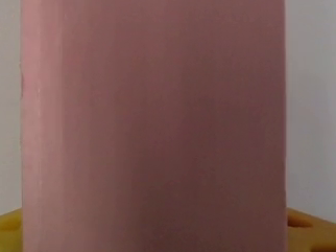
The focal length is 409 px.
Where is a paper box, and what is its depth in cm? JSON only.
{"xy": [154, 32], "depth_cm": 6.0}
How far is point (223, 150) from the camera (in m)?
0.062
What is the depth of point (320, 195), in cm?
21.7
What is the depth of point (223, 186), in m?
0.062
